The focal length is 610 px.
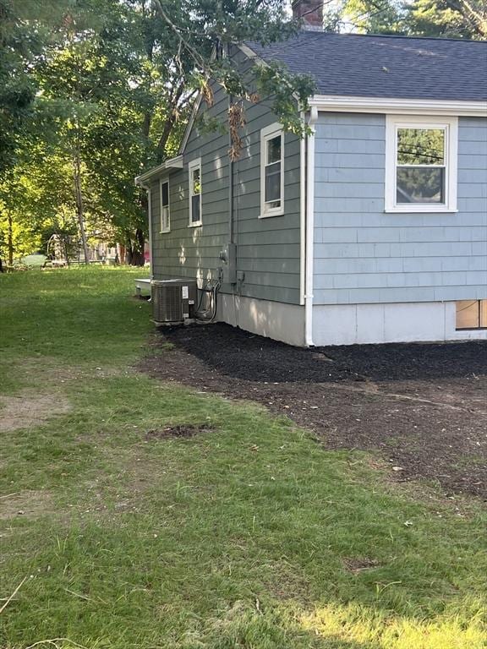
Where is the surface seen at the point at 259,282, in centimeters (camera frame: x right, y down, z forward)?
(26, -69, 1007)

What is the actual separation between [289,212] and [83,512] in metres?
6.23

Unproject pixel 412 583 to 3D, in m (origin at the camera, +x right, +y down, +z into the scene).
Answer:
(0.75, 1.15, 2.71)

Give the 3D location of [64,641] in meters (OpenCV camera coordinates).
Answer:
(-0.67, 1.20, 2.30)

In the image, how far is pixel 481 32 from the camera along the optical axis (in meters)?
24.6

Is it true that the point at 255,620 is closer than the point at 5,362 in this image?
Yes

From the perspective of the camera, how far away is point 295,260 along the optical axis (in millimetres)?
8719

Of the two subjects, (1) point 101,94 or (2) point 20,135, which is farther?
(1) point 101,94

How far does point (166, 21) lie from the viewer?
291 inches

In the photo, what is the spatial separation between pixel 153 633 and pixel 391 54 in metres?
10.4

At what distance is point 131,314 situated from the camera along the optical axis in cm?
1307

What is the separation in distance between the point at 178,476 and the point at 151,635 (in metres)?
1.63

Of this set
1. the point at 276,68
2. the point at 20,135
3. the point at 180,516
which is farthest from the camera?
the point at 20,135

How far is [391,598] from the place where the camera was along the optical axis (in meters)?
2.59

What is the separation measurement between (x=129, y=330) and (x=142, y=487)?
24.2 ft

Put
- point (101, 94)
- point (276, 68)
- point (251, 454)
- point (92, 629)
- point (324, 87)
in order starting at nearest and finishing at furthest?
1. point (92, 629)
2. point (251, 454)
3. point (276, 68)
4. point (324, 87)
5. point (101, 94)

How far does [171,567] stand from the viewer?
283cm

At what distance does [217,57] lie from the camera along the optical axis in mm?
10750

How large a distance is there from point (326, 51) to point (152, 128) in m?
17.8

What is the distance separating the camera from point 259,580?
8.95 feet

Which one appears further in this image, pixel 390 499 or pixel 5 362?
pixel 5 362

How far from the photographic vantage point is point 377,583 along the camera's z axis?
2.71 m

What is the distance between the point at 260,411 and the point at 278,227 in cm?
437
